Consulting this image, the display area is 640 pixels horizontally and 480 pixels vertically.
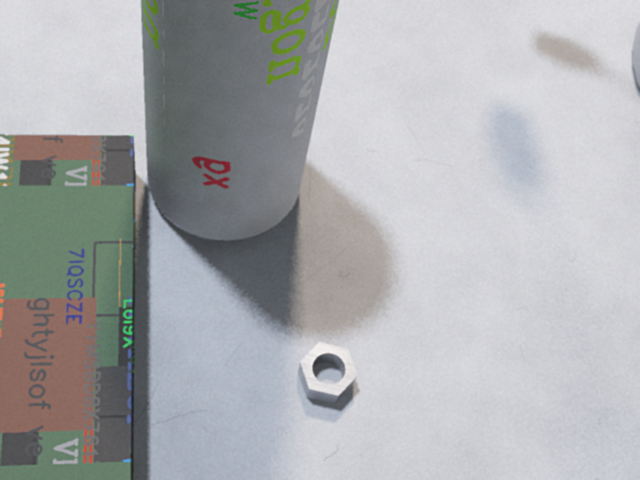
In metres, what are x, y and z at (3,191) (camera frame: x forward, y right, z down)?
(0.334, -0.098, -0.015)

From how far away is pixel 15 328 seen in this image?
1.030 ft

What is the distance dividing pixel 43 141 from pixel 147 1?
0.088 m

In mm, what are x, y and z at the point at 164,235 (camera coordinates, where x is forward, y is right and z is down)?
(362, -52, -2)

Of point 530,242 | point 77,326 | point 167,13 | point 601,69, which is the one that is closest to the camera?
point 167,13

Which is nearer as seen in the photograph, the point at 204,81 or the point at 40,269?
the point at 204,81

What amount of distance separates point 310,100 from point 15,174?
9.9 centimetres

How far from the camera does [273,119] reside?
0.984ft

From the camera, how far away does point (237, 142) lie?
1.003ft

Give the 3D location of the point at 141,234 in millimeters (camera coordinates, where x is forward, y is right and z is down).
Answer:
(361, -60, -2)

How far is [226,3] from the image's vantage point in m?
0.253

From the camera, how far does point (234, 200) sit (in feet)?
1.099

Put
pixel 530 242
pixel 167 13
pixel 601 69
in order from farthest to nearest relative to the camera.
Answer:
1. pixel 601 69
2. pixel 530 242
3. pixel 167 13

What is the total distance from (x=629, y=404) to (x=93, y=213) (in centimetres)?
18.4

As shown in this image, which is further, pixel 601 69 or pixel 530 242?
pixel 601 69

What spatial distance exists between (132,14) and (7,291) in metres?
0.133

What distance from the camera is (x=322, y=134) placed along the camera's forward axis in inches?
15.30

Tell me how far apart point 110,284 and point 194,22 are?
0.316 ft

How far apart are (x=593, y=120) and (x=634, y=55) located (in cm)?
3.4

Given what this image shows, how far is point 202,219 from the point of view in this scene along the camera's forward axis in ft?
1.139

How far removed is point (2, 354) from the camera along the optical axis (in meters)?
0.310

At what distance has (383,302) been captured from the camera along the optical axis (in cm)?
36.0

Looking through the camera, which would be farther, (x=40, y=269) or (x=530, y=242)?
(x=530, y=242)
